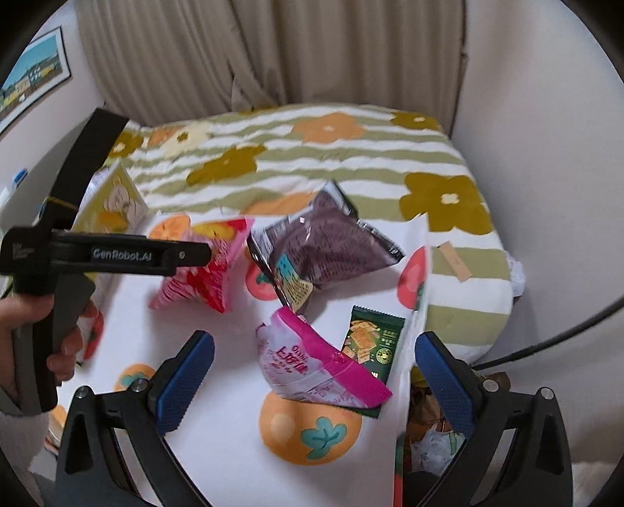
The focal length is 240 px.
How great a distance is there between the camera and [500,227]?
637mm

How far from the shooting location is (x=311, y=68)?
879 millimetres

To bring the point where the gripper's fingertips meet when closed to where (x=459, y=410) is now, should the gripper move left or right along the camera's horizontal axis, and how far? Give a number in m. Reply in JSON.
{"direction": "right", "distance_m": 0.052}

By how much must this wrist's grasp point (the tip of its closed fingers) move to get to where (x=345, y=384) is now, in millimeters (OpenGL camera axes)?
(22, -45, -21)

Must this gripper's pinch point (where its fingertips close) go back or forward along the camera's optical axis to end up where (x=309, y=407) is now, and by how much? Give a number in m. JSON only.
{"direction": "forward", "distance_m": 0.051}

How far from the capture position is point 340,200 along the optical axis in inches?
8.89

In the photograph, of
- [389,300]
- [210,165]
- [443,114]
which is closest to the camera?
[389,300]

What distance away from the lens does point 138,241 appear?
0.105 meters

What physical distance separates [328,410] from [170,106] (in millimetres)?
1718

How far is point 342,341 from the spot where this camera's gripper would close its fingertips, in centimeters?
9.4

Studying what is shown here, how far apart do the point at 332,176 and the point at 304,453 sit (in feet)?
2.122

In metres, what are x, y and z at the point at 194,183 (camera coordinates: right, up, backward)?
(-0.394, 0.272, -0.693)

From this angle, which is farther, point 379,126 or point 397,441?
point 379,126

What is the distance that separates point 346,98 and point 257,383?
1295 millimetres

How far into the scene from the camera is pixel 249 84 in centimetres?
93.0

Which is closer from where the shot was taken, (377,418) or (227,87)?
(377,418)

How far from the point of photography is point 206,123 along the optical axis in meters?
0.936

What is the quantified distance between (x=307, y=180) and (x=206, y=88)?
103.4 centimetres

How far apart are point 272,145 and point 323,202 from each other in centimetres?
69.6

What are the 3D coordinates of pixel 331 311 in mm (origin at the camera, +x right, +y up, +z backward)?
(19, -45, -232)

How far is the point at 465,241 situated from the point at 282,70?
45.21 inches

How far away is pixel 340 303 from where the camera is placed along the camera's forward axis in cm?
23.5

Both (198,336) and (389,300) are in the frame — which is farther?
(389,300)

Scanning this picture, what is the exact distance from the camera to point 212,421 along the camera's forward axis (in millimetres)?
174

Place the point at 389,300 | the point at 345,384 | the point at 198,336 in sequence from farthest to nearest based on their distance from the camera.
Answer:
1. the point at 389,300
2. the point at 345,384
3. the point at 198,336

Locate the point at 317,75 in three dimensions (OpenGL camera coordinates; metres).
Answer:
(0.025, 0.944, -0.910)

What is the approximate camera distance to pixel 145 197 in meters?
0.697
